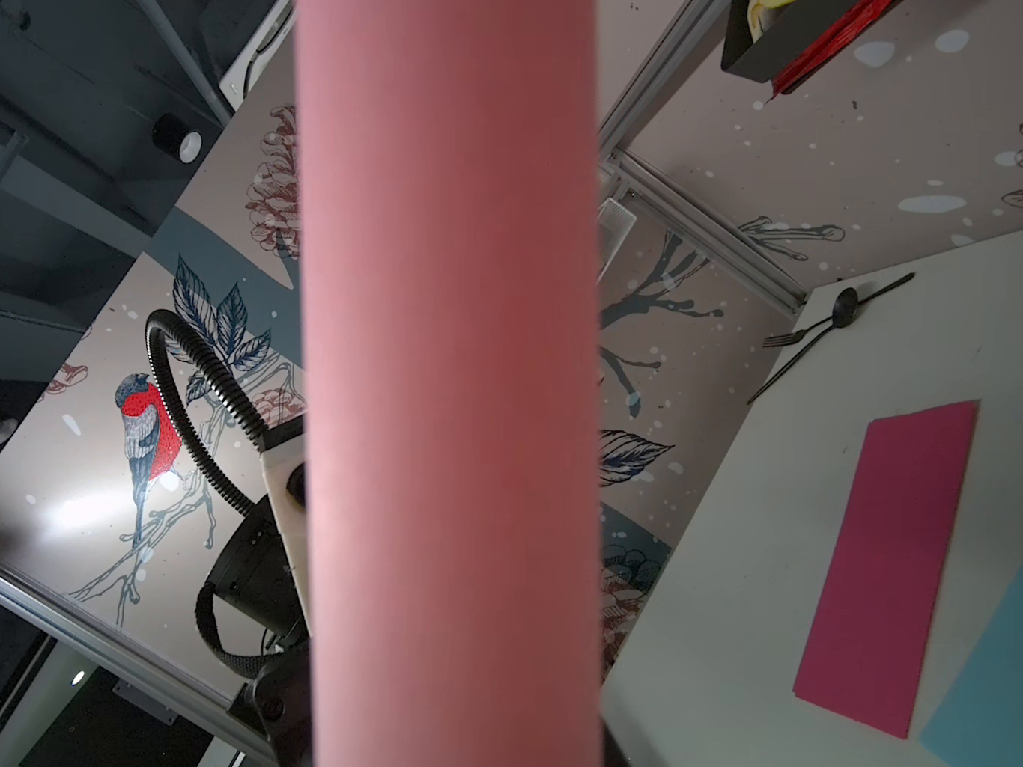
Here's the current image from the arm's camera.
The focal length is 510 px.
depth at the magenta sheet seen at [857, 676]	17.6 in.
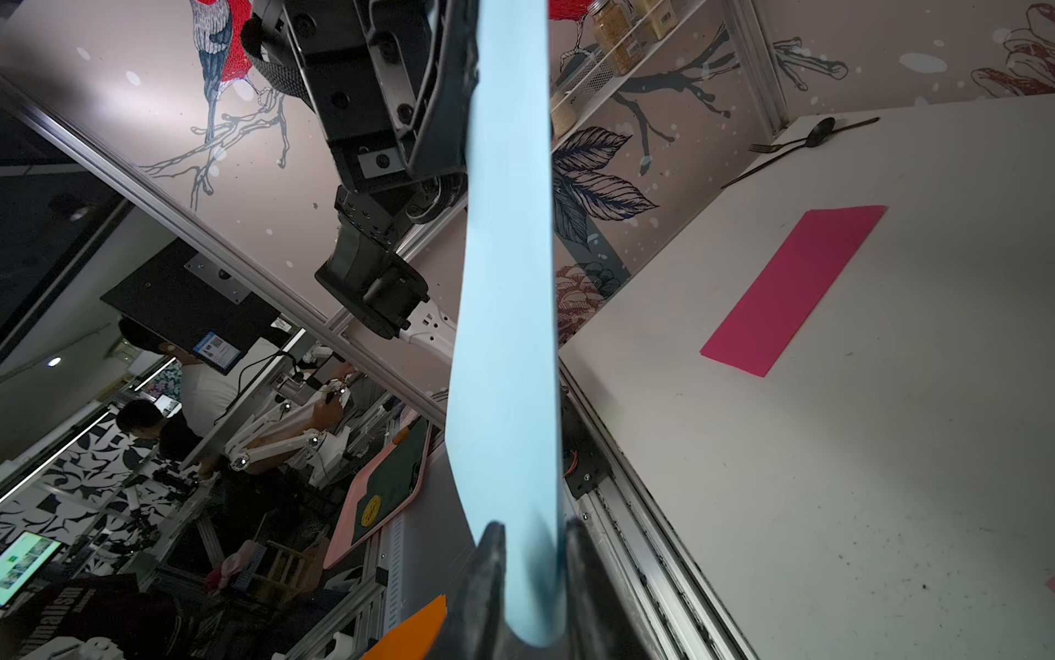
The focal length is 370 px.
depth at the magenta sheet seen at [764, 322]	21.2 in.
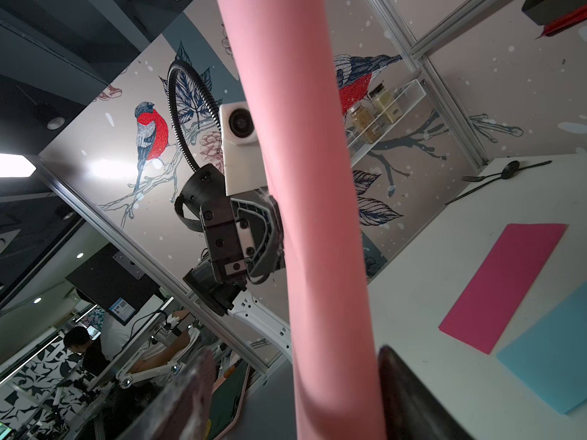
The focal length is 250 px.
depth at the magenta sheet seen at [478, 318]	19.3 in.
